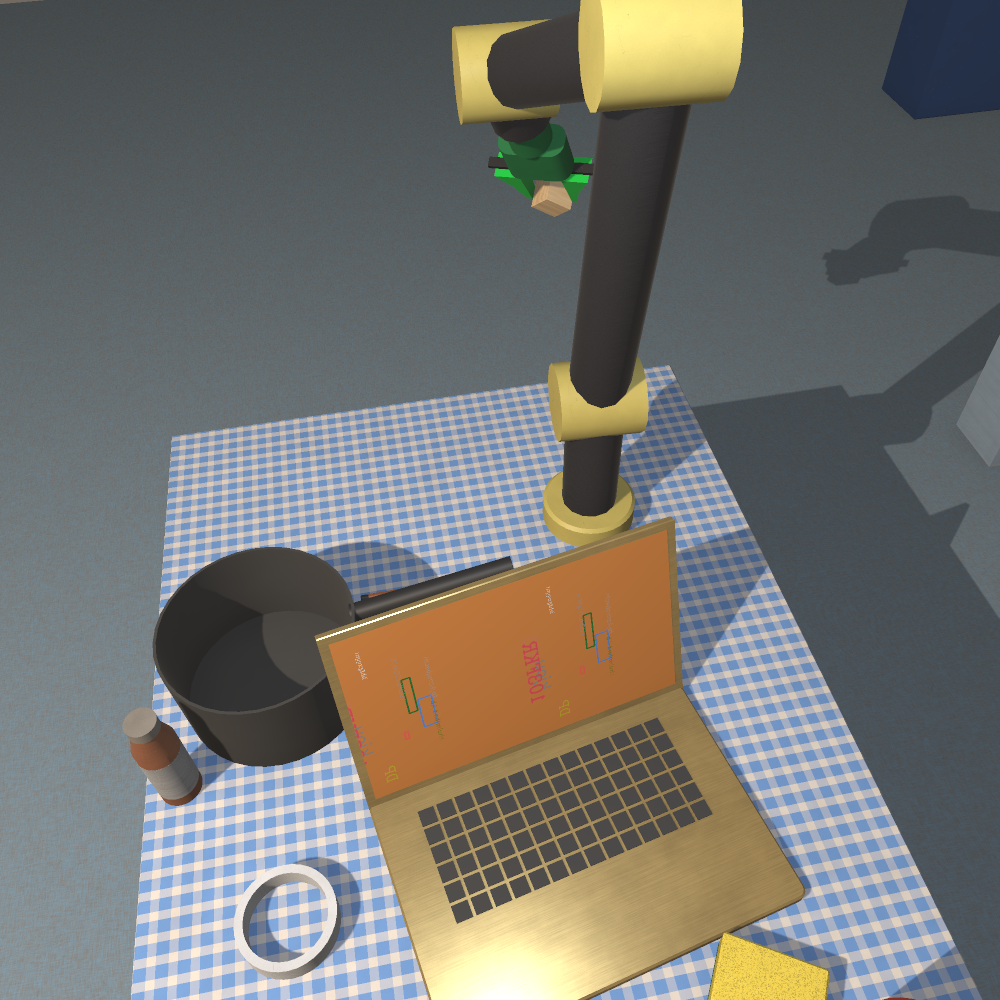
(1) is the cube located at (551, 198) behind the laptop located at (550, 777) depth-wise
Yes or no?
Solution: yes
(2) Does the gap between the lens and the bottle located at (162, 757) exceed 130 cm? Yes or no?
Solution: no
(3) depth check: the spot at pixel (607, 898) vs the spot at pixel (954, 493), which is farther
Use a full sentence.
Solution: Out of the spot at pixel (607, 898) and the spot at pixel (954, 493), the one further from the camera is the spot at pixel (954, 493).
